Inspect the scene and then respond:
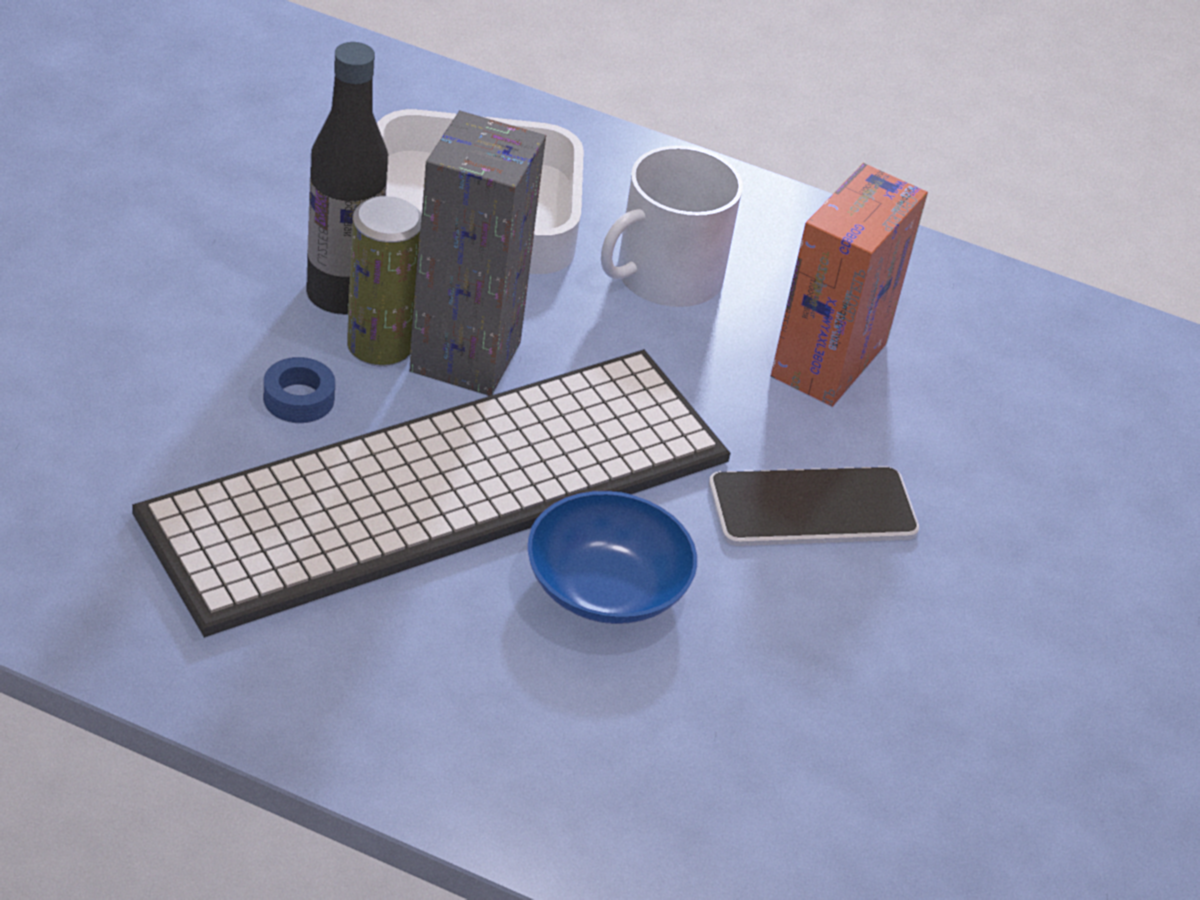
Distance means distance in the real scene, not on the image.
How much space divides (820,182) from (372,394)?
5.637 ft

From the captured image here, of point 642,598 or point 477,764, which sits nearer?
point 477,764

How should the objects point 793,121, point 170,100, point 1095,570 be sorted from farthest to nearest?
point 793,121 → point 170,100 → point 1095,570

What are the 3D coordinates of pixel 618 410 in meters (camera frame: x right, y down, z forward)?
(0.014, -0.031, 1.750)

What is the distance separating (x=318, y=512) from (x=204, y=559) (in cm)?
9.4

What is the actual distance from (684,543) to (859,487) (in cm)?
17.1

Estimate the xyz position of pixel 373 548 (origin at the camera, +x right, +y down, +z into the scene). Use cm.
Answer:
(-16.2, 7.0, 161.5)

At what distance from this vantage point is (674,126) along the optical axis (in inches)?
134.59

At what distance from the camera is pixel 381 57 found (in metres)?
2.083

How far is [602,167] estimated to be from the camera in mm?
2001

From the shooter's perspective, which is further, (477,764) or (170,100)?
(170,100)

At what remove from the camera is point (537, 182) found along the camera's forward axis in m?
1.696

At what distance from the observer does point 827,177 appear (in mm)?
3371

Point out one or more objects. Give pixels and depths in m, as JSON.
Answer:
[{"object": "can", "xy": [383, 280], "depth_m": 1.714}, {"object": "mug", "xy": [673, 239], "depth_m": 1.826}]

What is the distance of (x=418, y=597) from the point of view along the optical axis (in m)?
1.610

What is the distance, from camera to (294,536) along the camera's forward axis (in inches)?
63.57

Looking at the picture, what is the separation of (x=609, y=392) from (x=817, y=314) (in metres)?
0.173

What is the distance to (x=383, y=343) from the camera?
69.20 inches
